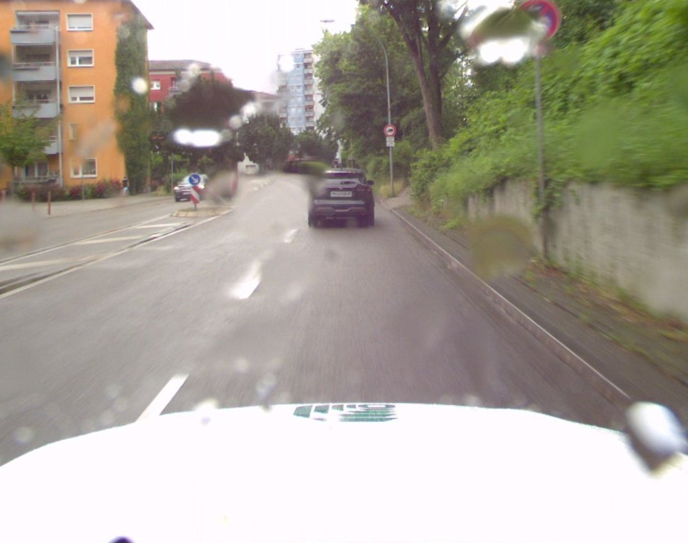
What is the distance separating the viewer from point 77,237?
14529 millimetres

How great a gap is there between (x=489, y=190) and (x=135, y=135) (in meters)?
43.2

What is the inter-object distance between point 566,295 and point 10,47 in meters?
49.1

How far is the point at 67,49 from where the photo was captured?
147ft

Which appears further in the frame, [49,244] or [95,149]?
[95,149]

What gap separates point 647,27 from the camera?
7381 mm

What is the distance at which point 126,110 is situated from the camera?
4588 cm

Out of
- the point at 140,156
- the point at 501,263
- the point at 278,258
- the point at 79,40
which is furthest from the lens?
the point at 140,156

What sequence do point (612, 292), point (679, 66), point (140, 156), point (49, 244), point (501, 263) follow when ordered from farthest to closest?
point (140, 156) → point (49, 244) → point (501, 263) → point (679, 66) → point (612, 292)

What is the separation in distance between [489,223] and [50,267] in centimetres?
752

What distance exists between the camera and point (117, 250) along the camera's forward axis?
12.4m

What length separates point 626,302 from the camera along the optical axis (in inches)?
234

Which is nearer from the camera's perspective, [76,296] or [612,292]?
[612,292]

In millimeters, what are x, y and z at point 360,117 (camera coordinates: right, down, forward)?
(979, -9877, 39019)

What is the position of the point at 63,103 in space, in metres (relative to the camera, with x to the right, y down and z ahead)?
(-21.33, -12.60, 45.40)

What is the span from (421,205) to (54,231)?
11.0m

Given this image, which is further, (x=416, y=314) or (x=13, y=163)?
(x=13, y=163)

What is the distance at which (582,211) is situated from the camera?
7.14 meters

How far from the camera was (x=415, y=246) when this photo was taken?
40.4 feet

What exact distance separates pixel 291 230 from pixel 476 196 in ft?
17.4

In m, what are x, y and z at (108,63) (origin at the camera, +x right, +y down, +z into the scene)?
(-18.04, -15.68, 45.35)

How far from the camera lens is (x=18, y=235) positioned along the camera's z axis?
620 inches

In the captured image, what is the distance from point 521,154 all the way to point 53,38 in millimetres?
44918
